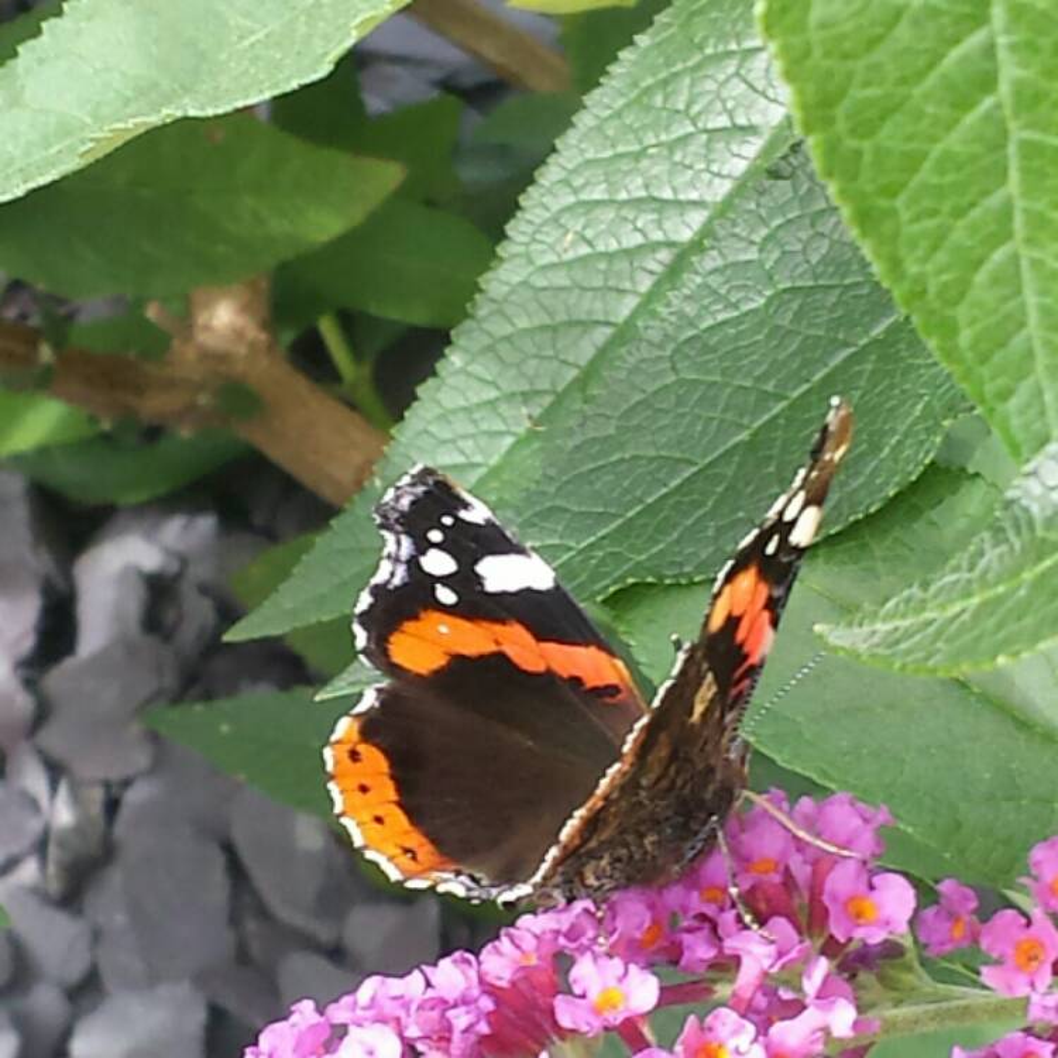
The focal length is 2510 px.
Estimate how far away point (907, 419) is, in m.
0.182
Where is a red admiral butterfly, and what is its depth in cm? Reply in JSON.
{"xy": [545, 704], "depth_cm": 19.3}
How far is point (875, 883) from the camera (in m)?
0.183
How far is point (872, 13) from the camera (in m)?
0.140
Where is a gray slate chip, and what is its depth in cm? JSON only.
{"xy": [294, 865], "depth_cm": 33.9}
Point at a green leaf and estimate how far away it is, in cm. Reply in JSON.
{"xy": [127, 466], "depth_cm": 33.5}
